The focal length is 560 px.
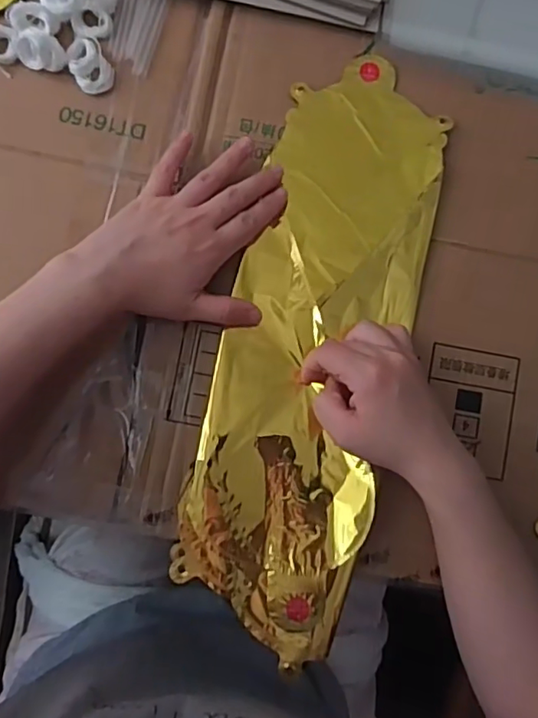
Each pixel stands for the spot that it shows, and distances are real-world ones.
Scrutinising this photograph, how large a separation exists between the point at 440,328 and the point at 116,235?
0.239 metres

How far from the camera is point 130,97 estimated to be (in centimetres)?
42.0

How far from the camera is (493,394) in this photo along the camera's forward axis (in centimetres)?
41.3

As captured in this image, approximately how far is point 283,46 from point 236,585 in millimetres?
401

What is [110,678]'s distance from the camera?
13.36 inches

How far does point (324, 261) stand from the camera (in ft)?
1.343

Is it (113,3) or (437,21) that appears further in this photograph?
(437,21)

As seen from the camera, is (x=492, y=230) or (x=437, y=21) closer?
(x=492, y=230)

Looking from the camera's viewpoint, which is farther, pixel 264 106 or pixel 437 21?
pixel 437 21

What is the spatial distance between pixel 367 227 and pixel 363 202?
0.064ft

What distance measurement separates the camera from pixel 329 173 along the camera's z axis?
1.371ft

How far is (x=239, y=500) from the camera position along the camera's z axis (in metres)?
0.394

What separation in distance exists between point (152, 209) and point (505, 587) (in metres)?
0.340

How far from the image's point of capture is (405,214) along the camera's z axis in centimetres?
41.1

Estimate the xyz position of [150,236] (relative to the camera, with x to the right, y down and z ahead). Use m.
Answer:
(-0.077, -0.080, 0.367)

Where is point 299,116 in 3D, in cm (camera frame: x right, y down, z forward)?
(2.3, -18.3, 42.4)

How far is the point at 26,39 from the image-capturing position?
0.397 meters

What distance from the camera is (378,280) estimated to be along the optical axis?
16.13 inches

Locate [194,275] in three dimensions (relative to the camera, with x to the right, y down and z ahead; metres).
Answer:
(-0.050, -0.055, 0.374)

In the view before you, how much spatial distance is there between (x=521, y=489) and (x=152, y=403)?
0.903 feet

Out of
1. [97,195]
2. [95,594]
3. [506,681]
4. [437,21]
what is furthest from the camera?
[437,21]

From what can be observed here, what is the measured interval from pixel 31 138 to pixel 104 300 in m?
0.154

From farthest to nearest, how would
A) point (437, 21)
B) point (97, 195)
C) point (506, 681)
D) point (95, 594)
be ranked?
1. point (437, 21)
2. point (95, 594)
3. point (97, 195)
4. point (506, 681)
